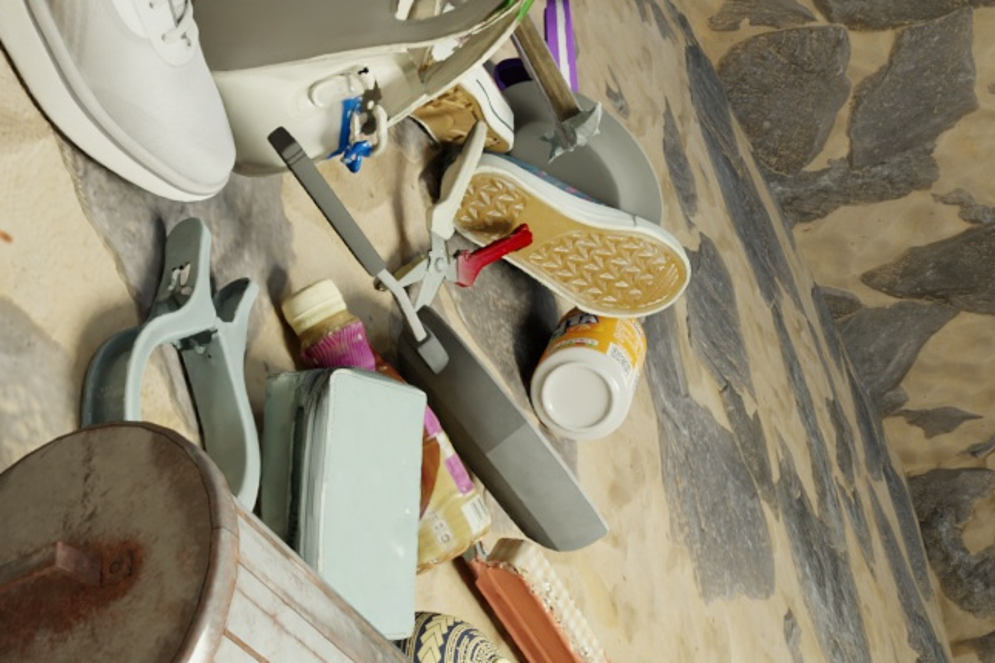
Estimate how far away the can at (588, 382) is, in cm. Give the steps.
Opposite edges: (603, 316), (568, 438)
Actual size parallel to the image plane ≈ 10.4 cm
Apparent size = √((603 − 568)² + (438 − 316)²) = 127 px
Focal length ≈ 1420 px
Distance = focal length × actual size ÷ apparent size = 1420 × 10.4 ÷ 127 = 116.3 cm
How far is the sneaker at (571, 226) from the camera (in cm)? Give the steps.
Opposite edges: (462, 193), (684, 290)
Actual size parallel to the image plane ≈ 19.5 cm
Apparent size = √((684 − 462)² + (290 − 193)²) = 242 px
Distance = focal length × actual size ÷ apparent size = 1420 × 19.5 ÷ 242 = 114.4 cm
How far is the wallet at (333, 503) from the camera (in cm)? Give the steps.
Opposite edges: (399, 380), (383, 637)
Actual size parallel to the image plane ≈ 12.6 cm
Apparent size = √((399 − 383)² + (637 − 380)²) = 257 px
Distance = focal length × actual size ÷ apparent size = 1420 × 12.6 ÷ 257 = 69.6 cm
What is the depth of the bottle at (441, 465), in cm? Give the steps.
Opposite edges: (312, 282), (464, 552)
Actual size parallel to the image plane ≈ 17.0 cm
Apparent size = √((464 − 312)² + (552 − 282)²) = 310 px
Distance = focal length × actual size ÷ apparent size = 1420 × 17.0 ÷ 310 = 77.9 cm
